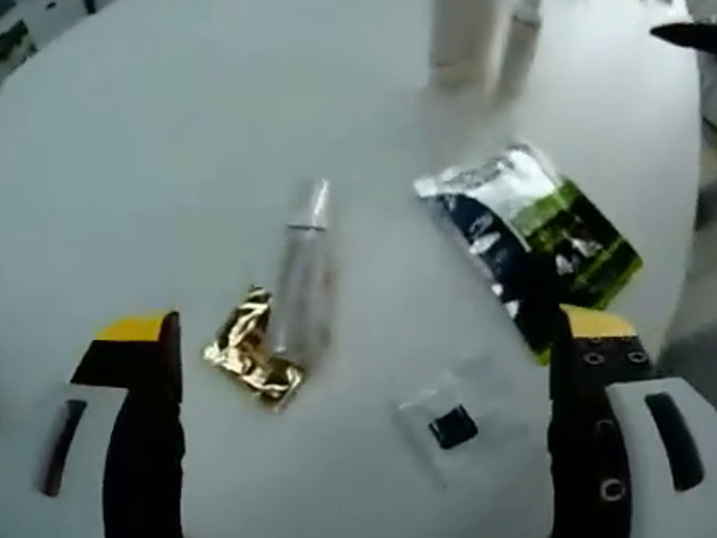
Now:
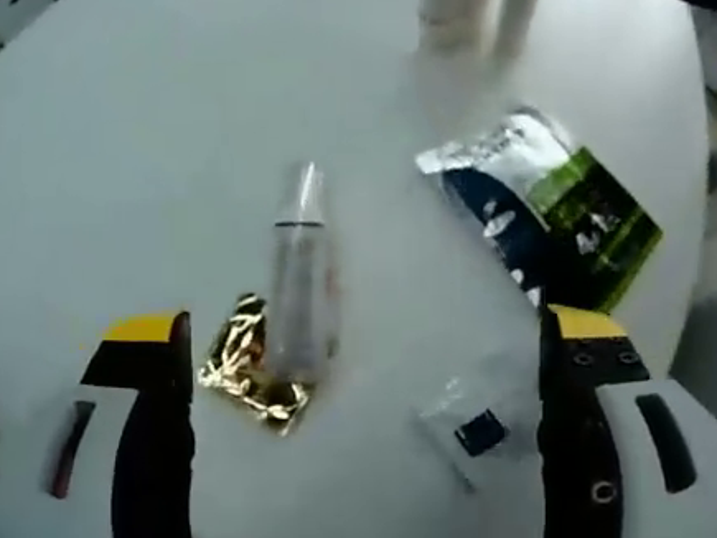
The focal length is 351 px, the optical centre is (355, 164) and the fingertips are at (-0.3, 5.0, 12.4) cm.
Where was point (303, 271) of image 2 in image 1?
[307, 270]
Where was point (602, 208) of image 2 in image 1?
[583, 234]
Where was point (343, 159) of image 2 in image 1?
[346, 180]
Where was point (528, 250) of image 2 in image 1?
[509, 267]
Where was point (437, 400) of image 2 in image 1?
[417, 393]
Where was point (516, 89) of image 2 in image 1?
[512, 127]
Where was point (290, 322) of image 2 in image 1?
[293, 311]
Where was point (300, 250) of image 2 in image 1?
[310, 249]
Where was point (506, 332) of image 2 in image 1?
[485, 338]
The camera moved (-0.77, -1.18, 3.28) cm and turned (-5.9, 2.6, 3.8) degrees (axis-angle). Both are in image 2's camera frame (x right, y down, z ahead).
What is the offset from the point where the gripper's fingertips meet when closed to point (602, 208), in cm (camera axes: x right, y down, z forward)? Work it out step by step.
In image 1: (583, 234)
Lens distortion: too large to triangulate
Estimated depth ≈ 19.7 cm
Right of the camera ≈ 17.0 cm
Down from the camera ≈ 3.0 cm
Offset = (right, down, depth) − fingertips = (17.0, 3.0, 19.7) − (-0.3, 5.0, 12.4) = (17.3, -2.0, 7.3) cm
Is that point where the fingertips would close? no
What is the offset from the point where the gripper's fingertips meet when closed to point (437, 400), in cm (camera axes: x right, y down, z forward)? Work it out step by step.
In image 1: (417, 393)
Lens distortion: too large to triangulate
Estimated depth ≈ 14.9 cm
Right of the camera ≈ 4.2 cm
Down from the camera ≈ 12.2 cm
Offset = (right, down, depth) − fingertips = (4.2, 12.2, 14.9) − (-0.3, 5.0, 12.4) = (4.5, 7.2, 2.5) cm
Is that point where the fingertips would close? no
